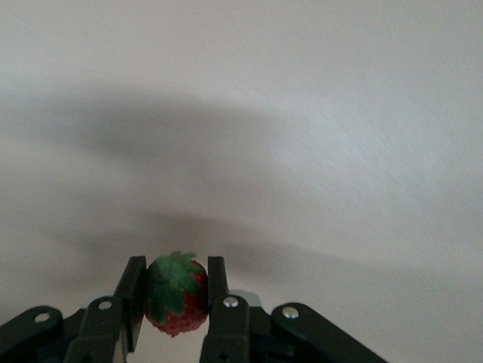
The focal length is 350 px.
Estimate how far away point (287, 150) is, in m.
0.208
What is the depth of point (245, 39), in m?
0.208
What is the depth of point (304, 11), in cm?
20.3
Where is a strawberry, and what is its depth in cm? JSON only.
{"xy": [176, 286], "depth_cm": 13.6}
